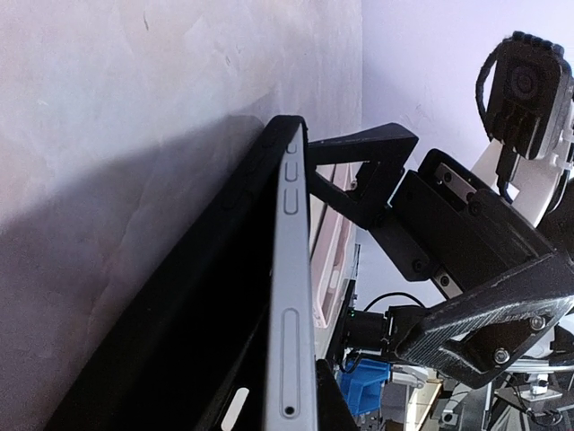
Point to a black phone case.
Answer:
[179, 315]

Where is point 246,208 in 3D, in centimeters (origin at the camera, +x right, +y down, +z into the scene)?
(-1.1, -0.2, 8.1)

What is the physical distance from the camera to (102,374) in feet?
0.155

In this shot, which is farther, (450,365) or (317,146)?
(317,146)

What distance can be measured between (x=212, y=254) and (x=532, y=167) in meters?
0.153

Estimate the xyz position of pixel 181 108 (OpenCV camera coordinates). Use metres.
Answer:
(-0.027, -0.027, 0.073)

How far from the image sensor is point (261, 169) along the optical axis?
9.3 centimetres

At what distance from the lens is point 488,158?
0.481 ft

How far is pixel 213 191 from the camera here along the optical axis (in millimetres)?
93

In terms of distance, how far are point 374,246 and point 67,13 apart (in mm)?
678

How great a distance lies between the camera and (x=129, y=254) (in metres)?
0.062

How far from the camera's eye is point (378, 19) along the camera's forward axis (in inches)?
19.25

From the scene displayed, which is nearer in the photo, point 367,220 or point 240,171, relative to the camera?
point 240,171

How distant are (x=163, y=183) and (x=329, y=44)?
211mm

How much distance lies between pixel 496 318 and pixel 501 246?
61 mm

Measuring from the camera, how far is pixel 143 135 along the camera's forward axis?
62mm

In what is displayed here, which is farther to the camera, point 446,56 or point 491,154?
point 446,56

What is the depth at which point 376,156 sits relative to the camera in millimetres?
159
